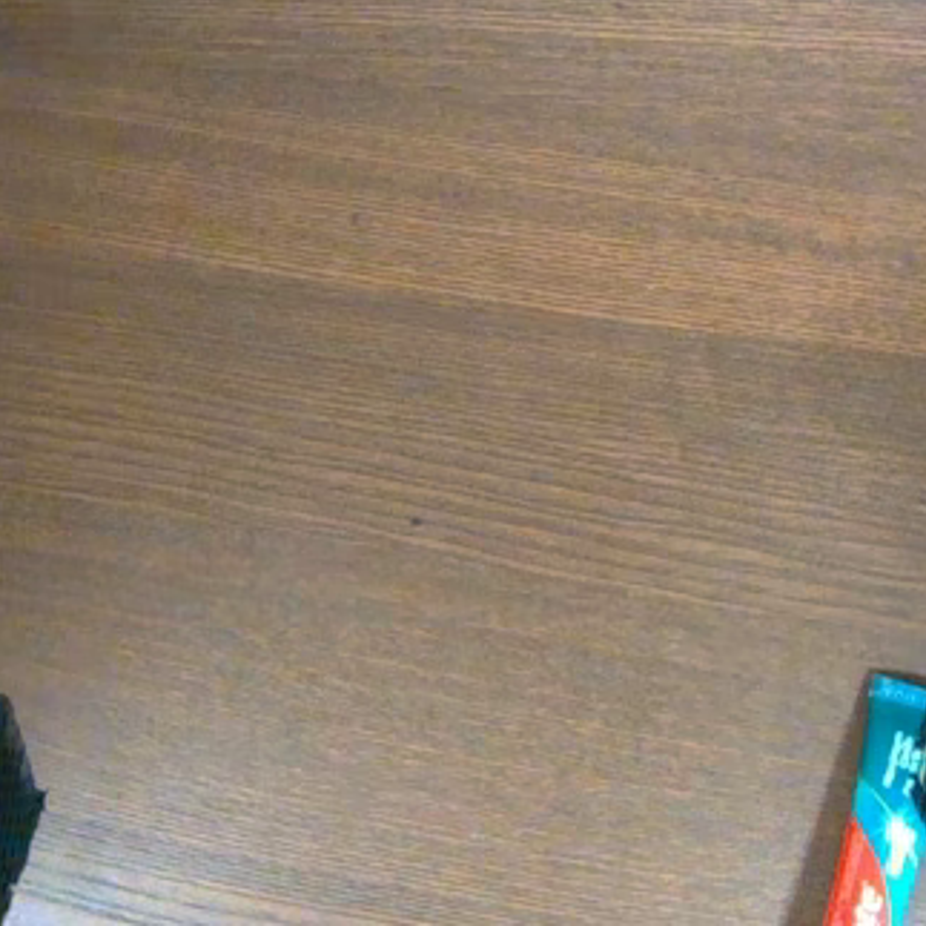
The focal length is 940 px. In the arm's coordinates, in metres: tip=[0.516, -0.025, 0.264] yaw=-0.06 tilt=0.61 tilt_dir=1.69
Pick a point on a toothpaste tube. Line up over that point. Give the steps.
Toothpaste tube: at (890, 838)
Where the gripper would land: (566, 599)
Offset right in the picture: about 0.113 m
Offset up in the picture: about -0.079 m
Picture right, in the arm's axes = (cos(yaw), sin(yaw)) = (cos(-0.06), sin(-0.06)) = (0.998, -0.060)
Picture up, in the arm's axes = (-sin(yaw), cos(yaw)) = (0.060, 0.998)
Move = offset right * picture right + offset up * picture up = 0.113 * (0.998, -0.060) + (-0.079) * (0.060, 0.998) = (0.108, -0.086) m
New position = tip + move = (0.516, -0.025) + (0.108, -0.086) = (0.624, -0.111) m
Distance to move = sqrt(0.108^2 + (-0.086)^2) = 0.138 m
Lined up to begin with (within 0.02 m)? 0.138 >= 0.02, so no
